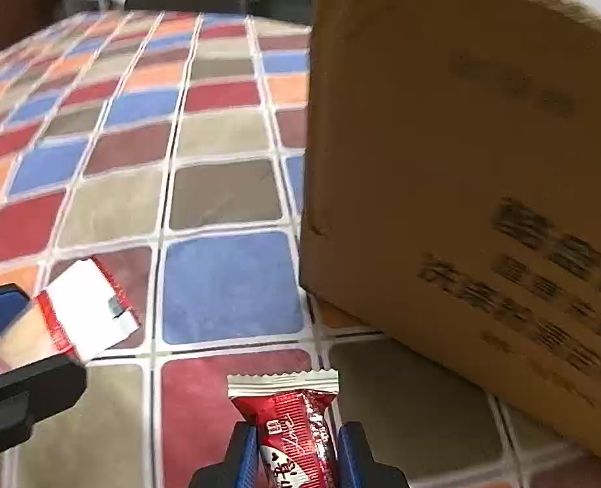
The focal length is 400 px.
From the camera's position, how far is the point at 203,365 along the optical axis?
170mm

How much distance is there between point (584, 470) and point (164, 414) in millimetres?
196

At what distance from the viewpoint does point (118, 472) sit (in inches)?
5.27

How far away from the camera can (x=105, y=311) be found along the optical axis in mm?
113

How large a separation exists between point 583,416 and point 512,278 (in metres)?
0.08

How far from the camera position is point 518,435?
0.15 metres

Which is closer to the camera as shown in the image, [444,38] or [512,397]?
[444,38]

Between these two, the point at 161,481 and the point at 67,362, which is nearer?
the point at 67,362

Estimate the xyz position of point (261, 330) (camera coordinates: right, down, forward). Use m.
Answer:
(-0.018, 0.040, 0.183)

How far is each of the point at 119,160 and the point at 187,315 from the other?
0.16 meters

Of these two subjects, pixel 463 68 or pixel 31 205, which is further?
pixel 31 205

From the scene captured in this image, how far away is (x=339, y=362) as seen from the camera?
0.565ft

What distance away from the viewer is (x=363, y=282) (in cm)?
16.2

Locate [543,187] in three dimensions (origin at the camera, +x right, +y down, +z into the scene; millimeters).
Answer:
(63, -18, 93)

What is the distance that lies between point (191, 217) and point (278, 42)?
33.7 cm

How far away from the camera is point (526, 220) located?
101 millimetres

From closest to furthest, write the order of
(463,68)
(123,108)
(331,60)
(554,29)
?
1. (554,29)
2. (463,68)
3. (331,60)
4. (123,108)

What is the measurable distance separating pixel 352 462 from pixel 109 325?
0.08m

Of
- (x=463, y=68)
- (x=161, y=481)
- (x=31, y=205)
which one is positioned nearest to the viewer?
(x=463, y=68)

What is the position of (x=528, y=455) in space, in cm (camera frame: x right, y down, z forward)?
(10.3, 8.8, 13.9)

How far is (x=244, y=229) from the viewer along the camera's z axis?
9.00 inches

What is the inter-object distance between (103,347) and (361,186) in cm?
9.5

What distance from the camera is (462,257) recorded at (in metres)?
0.12
